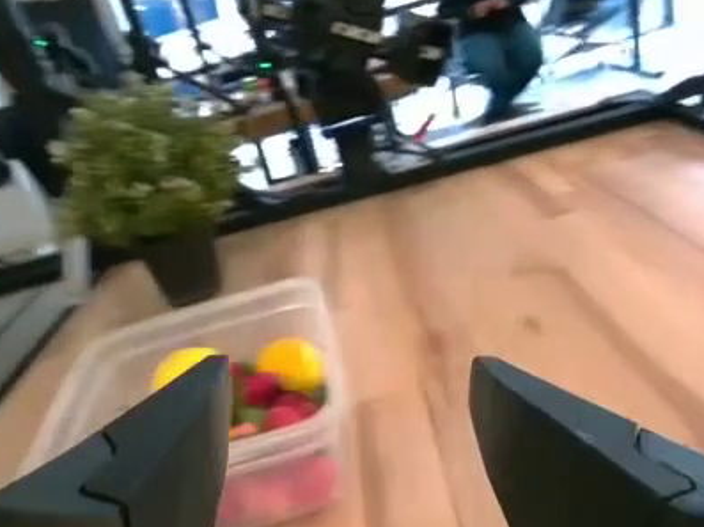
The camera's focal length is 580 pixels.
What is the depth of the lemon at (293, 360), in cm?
38.3
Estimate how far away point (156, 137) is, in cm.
49.8
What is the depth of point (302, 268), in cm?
59.6
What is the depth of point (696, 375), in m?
0.31
